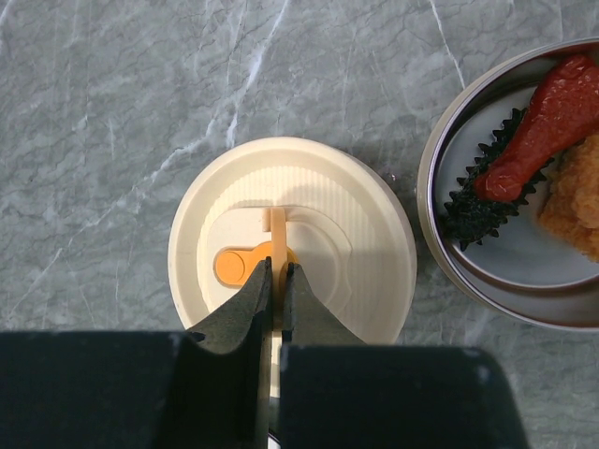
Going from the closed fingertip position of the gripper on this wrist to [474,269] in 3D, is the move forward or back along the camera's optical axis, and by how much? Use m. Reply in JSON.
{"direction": "forward", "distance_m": 0.038}

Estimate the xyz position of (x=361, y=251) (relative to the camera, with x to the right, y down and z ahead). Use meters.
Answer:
(0.027, 0.010, 0.157)

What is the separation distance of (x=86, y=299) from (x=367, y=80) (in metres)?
0.262

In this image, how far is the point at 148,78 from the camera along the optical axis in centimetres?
24.7

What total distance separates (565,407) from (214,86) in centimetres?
27.5

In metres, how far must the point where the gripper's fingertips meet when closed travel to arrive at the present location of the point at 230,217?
0.038

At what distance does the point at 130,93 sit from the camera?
0.253 meters

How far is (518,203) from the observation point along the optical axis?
172mm

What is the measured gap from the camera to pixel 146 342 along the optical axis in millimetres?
34

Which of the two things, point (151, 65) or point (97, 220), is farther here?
point (97, 220)

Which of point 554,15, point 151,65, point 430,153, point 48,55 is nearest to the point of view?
point 430,153

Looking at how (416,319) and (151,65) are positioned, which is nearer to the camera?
(416,319)

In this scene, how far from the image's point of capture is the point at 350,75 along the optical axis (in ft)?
0.683

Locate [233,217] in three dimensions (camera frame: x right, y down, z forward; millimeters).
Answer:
(-29, -4, 167)

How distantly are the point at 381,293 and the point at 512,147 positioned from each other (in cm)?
8.1

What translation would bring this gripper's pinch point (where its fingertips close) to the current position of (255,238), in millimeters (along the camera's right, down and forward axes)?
(-13, -12, 13)

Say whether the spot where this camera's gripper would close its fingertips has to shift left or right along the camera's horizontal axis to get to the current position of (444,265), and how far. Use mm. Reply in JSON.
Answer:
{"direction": "right", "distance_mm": 70}

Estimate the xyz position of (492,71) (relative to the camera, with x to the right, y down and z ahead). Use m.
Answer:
(0.076, -0.061, 0.143)

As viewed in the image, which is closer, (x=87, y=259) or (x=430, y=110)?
(x=430, y=110)

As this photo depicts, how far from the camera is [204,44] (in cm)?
23.2

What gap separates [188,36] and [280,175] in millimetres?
137

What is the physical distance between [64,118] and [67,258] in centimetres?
10.8

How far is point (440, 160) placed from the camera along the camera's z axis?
0.183 m

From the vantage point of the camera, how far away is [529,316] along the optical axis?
148mm

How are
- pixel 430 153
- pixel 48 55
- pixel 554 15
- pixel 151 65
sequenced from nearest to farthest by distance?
pixel 430 153 < pixel 554 15 < pixel 151 65 < pixel 48 55

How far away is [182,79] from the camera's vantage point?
0.787ft

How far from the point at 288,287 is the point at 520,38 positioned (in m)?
0.175
